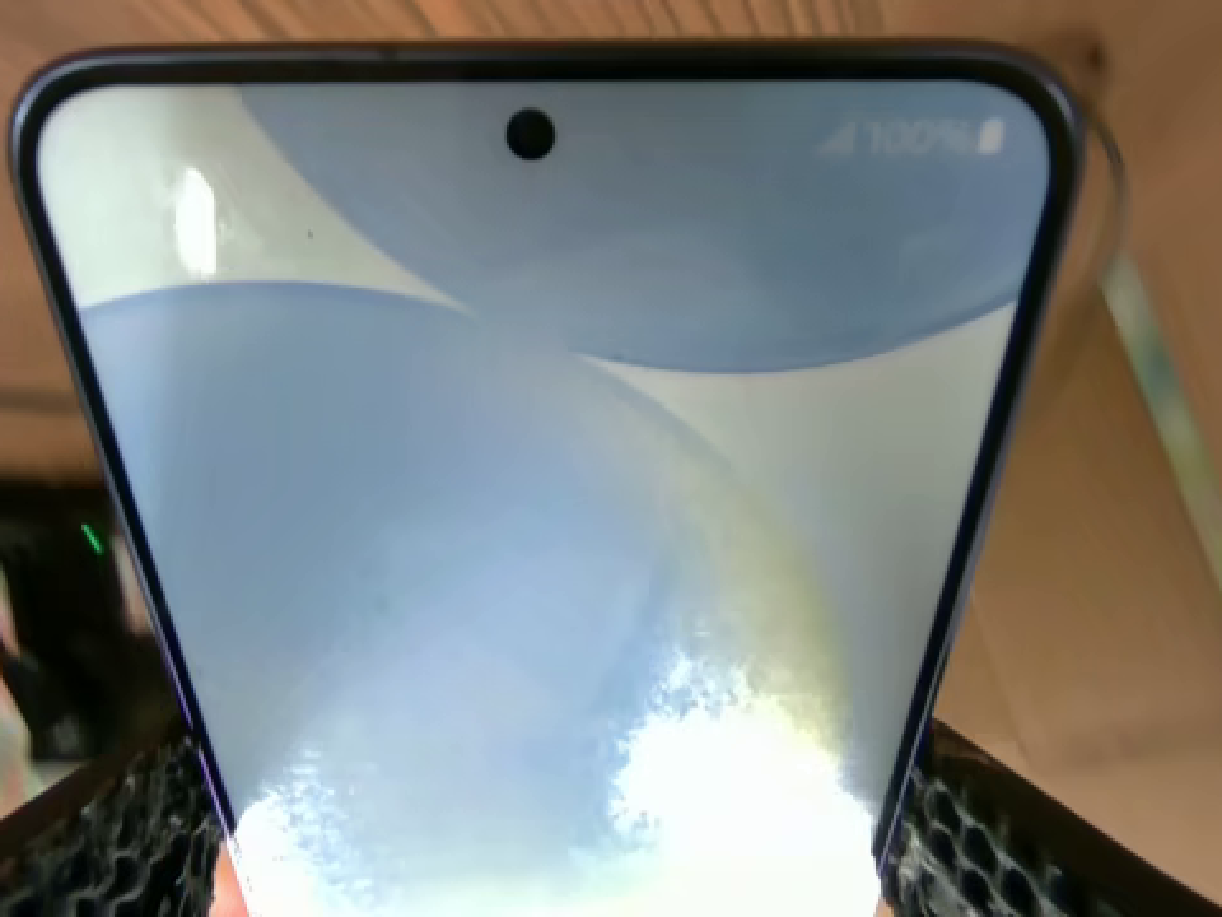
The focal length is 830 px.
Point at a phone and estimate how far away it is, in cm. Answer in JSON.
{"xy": [548, 322], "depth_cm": 6.3}
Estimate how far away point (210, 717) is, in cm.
8.2
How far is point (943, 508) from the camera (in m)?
0.070
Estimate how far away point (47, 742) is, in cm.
43.8
